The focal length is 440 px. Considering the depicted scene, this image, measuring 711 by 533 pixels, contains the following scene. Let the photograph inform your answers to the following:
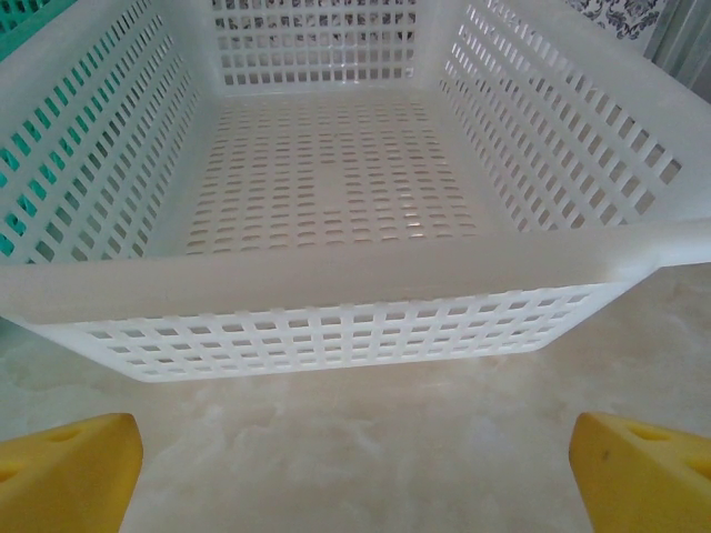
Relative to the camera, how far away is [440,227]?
260mm

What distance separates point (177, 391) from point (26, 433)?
61mm

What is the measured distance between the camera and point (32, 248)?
0.510 feet

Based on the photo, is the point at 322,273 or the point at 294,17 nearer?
the point at 322,273

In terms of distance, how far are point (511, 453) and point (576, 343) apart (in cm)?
6.9

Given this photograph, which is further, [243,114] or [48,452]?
[243,114]

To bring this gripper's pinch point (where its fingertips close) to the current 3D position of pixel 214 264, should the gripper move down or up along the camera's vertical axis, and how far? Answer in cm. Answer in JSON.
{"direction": "up", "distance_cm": 3.7}

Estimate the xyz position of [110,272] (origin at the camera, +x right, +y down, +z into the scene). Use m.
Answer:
(-0.053, 0.000, 0.094)

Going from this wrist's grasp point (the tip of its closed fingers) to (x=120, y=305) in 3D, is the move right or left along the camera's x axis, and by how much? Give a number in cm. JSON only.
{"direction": "left", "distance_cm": 5.1}

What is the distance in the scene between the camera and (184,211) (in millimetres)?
268

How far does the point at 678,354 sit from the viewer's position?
205 millimetres

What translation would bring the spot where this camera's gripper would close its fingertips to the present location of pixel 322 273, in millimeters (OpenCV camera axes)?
(-8, -35, 2)

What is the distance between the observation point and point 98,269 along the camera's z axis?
9.5 cm

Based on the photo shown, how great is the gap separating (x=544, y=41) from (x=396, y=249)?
7.95 inches

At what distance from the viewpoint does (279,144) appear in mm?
326

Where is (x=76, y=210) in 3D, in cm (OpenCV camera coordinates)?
(-11.8, -2.6, 18.3)

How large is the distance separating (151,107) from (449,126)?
207 millimetres

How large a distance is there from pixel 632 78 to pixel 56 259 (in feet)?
0.78

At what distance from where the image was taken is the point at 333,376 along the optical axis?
0.648 feet

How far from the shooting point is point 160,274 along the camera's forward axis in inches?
3.72

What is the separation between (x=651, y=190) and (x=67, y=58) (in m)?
0.26

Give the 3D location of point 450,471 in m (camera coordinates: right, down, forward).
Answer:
(0.037, 0.078, 0.169)

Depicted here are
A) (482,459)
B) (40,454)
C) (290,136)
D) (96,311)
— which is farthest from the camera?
(290,136)

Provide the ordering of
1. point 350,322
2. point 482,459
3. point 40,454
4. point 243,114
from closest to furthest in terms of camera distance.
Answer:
point 40,454 → point 350,322 → point 482,459 → point 243,114

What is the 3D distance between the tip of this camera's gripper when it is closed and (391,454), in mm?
89

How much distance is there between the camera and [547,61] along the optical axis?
23.0cm

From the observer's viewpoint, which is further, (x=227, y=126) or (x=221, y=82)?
(x=221, y=82)
